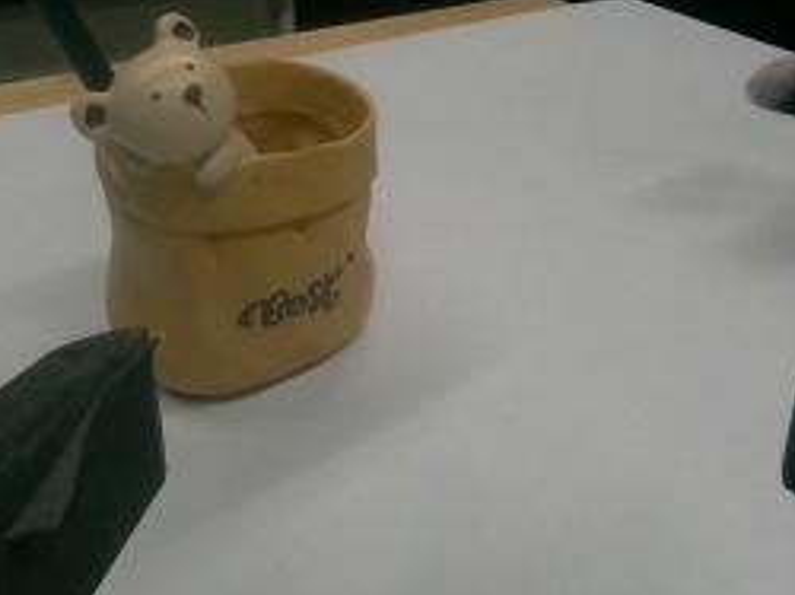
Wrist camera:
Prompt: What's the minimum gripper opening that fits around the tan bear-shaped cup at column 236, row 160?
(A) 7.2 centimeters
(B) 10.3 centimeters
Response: A

